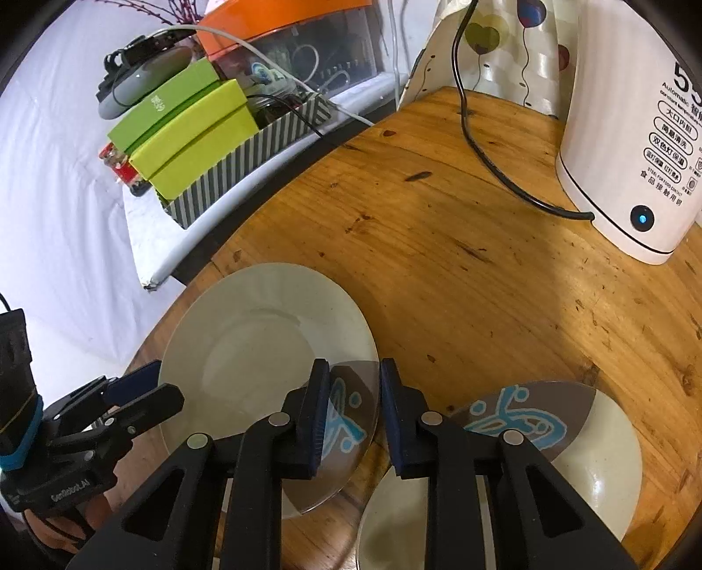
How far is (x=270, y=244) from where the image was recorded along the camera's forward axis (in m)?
0.199

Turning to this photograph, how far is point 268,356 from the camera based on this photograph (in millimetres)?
147

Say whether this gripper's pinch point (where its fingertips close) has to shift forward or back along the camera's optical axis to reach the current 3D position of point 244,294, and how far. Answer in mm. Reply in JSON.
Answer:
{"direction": "forward", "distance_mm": 34}

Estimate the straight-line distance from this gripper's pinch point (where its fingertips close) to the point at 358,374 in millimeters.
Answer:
10

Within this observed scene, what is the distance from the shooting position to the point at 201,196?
0.797 ft

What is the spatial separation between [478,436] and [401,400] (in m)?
0.030

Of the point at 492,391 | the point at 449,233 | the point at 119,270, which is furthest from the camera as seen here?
the point at 119,270

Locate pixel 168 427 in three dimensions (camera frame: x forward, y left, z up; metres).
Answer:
(0.129, 0.117, -0.083)

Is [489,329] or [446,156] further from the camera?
[446,156]

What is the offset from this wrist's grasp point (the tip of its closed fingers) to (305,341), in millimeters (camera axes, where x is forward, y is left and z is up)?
(13, 25, 13)

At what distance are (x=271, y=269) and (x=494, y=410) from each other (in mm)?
142

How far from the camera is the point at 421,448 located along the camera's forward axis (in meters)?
0.067

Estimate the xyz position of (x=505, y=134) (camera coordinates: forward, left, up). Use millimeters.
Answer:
(201, -155, 163)

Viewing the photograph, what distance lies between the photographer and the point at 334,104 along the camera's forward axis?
291mm

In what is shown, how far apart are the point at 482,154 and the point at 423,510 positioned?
0.764 feet

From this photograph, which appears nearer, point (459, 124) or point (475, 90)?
point (459, 124)

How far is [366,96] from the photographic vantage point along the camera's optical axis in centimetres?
31.2

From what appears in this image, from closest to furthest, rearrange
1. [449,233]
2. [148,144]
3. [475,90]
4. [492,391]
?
[492,391], [449,233], [148,144], [475,90]

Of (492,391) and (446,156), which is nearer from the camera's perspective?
(492,391)

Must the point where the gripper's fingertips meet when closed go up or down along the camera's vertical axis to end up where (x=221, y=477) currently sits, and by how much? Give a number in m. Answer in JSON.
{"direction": "down", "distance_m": 0.017}

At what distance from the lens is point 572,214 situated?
0.138 meters

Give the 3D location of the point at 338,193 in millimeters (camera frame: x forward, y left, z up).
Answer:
(206, 9, 84)

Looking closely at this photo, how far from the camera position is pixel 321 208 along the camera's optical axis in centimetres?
20.2

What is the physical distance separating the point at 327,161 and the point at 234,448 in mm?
242

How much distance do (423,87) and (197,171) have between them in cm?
29.2

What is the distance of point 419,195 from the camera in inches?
7.25

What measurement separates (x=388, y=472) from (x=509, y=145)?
0.895ft
